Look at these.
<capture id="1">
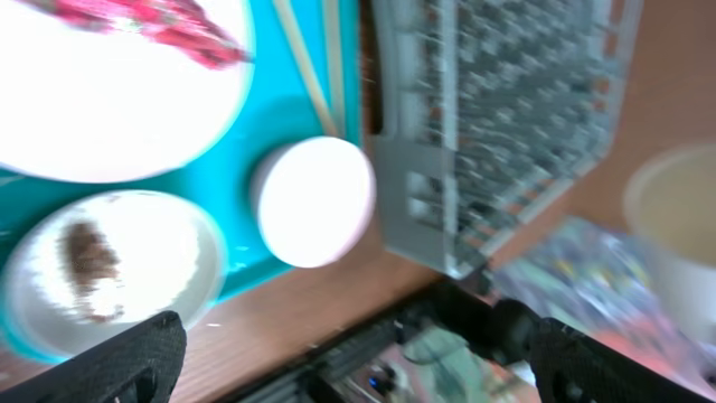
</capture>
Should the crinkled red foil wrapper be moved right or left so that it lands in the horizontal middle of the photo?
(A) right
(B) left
(A) right

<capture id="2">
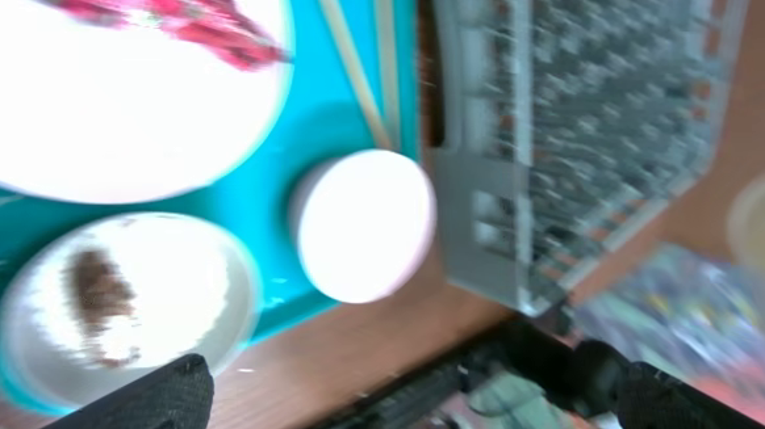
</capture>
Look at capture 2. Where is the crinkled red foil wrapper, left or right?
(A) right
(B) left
(B) left

